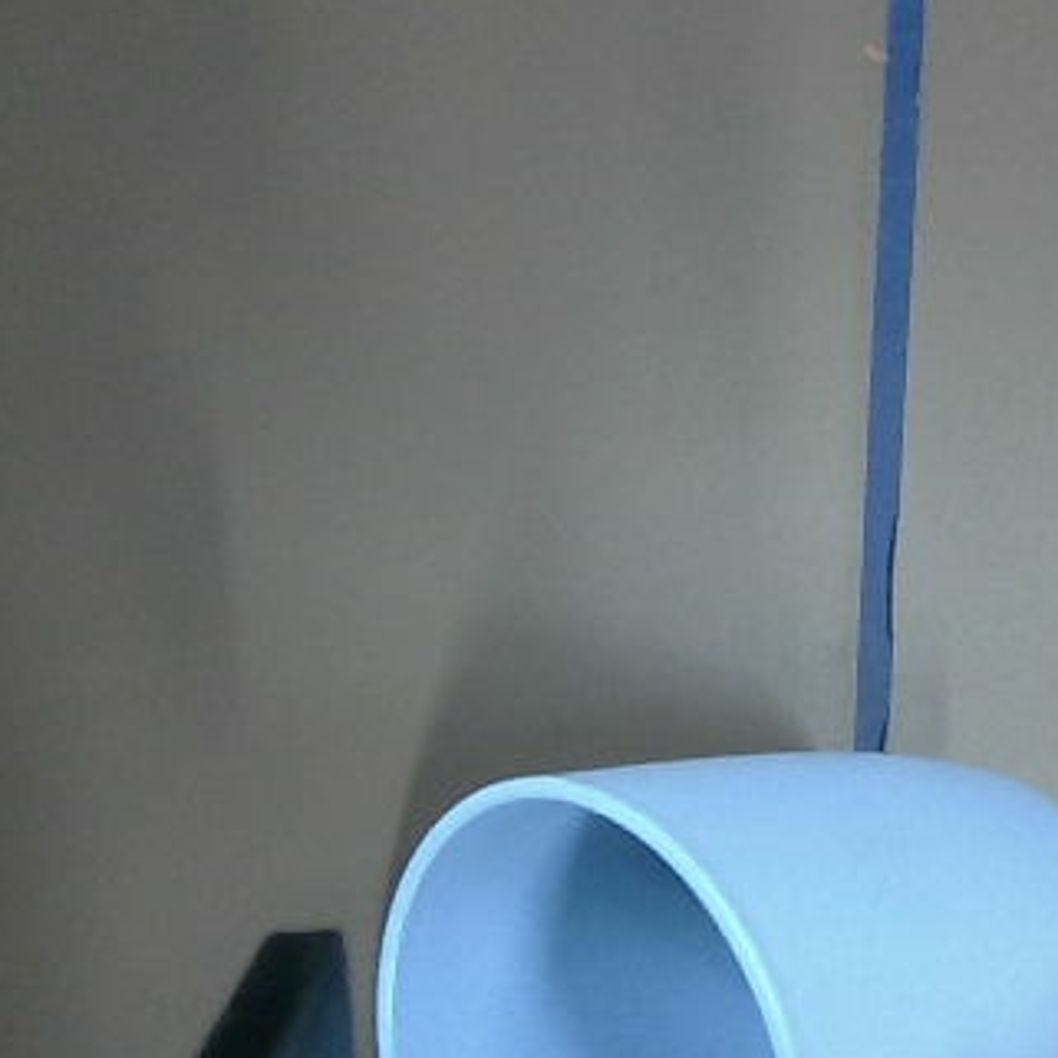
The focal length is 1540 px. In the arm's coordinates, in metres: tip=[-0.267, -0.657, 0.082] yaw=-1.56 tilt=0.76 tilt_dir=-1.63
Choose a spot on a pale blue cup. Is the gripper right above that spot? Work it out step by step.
Pale blue cup: at (631, 1053)
Where the gripper would land: (475, 800)
Gap right in the image ≈ 0.033 m
Gap up in the image ≈ -0.056 m
Image right, in the arm's axes = (cos(yaw), sin(yaw)) = (cos(-1.56), sin(-1.56)) = (0.011, -1.000)
Image up, in the arm's axes = (-sin(yaw), cos(yaw)) = (1.000, 0.011)
Move = gap right * image right + gap up * image up = 0.033 * (0.011, -1.000) + (-0.056) * (1.000, 0.011) = (-0.056, -0.034) m
Target = tip + move = (-0.267, -0.657) + (-0.056, -0.034) = (-0.323, -0.691) m
Distance to move = sqrt((-0.056)^2 + (-0.034)^2) = 0.066 m
Lined up (within 0.02 m)? 0.066 >= 0.02, so no
